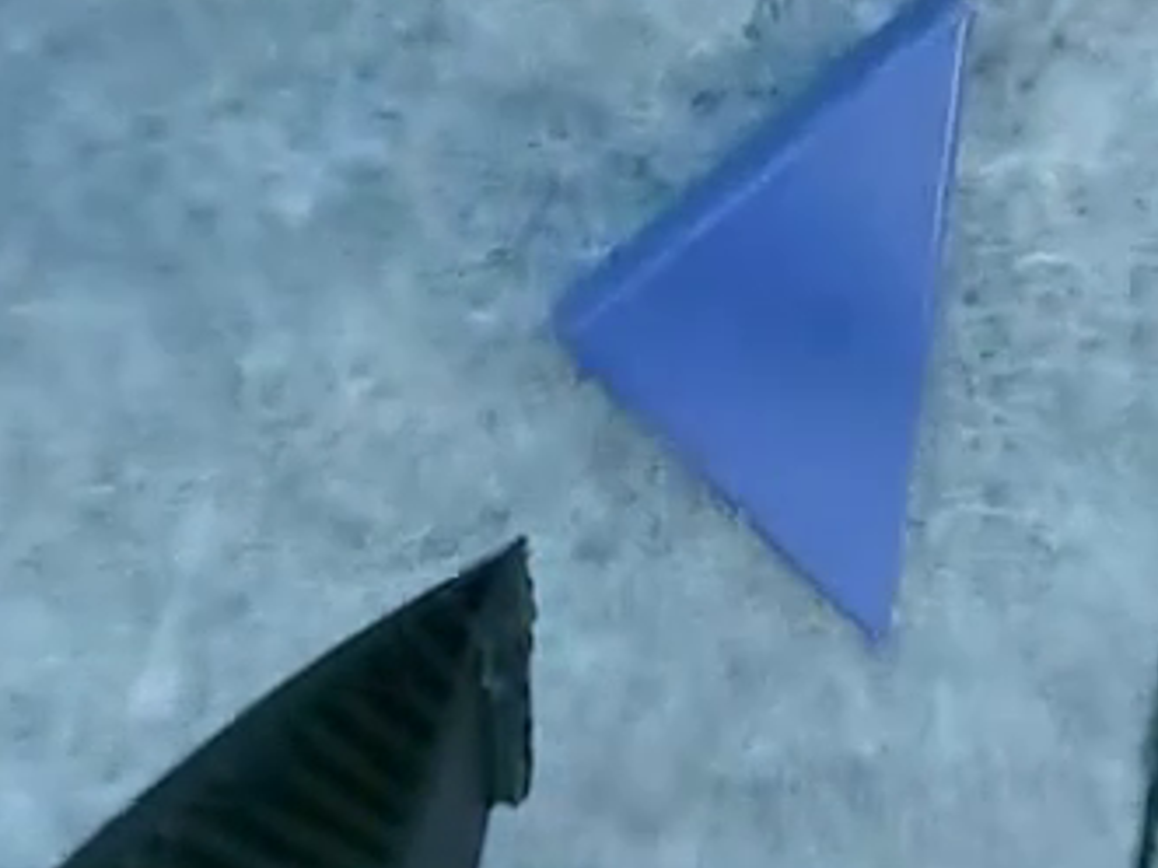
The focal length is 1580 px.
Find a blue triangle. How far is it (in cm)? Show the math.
Location: (760, 320)
Edges: (599, 264), (935, 311)
Size in pixels = √((935 − 599)² + (311 − 264)²) = 339 px
Actual size ≈ 3.1 cm
Depth = focal length × actual size / size in pixels = 1580 × 3.1 / 339 = 14.4 cm
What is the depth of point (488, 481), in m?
0.16
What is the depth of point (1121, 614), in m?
0.17
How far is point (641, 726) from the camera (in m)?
0.17
